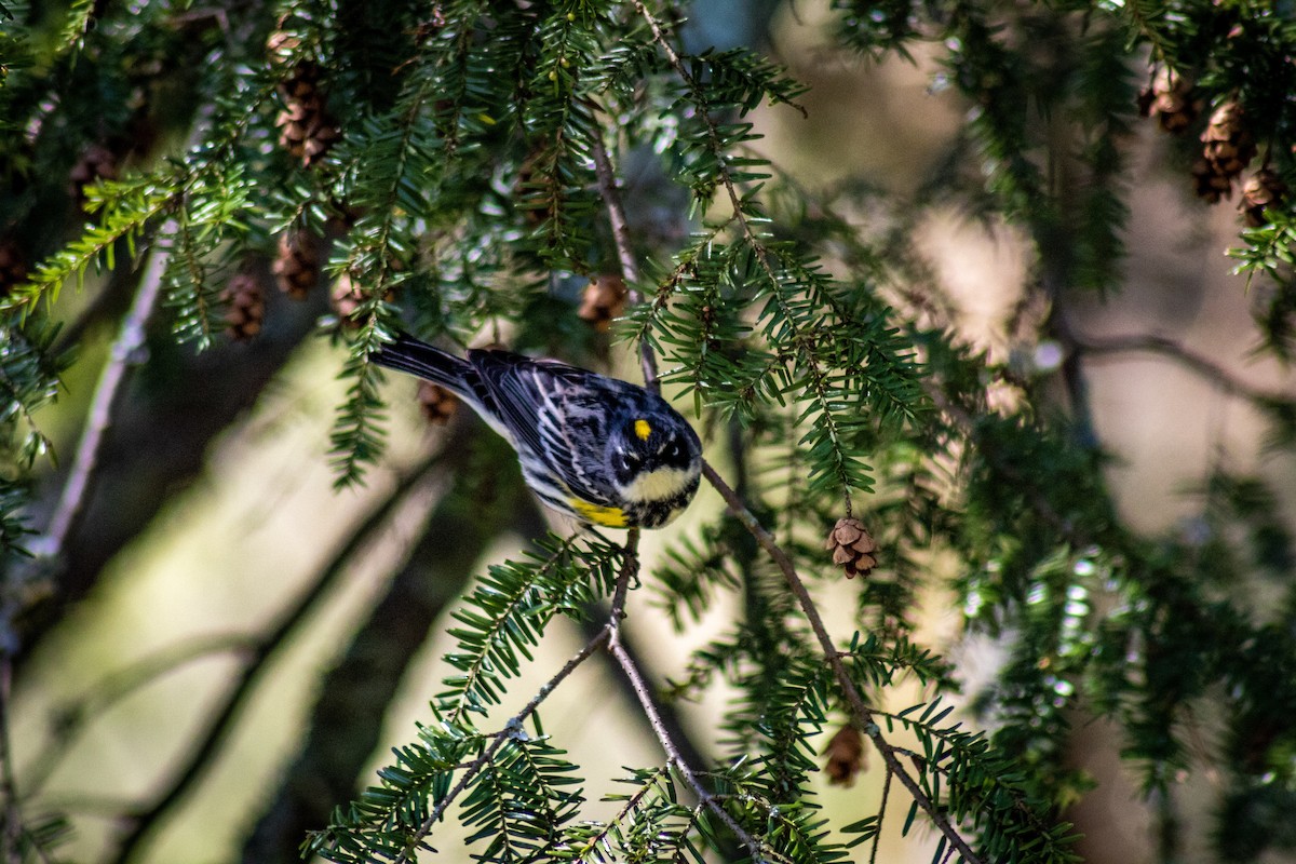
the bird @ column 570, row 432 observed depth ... 48.6 centimeters
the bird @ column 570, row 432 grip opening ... 4.7 centimeters
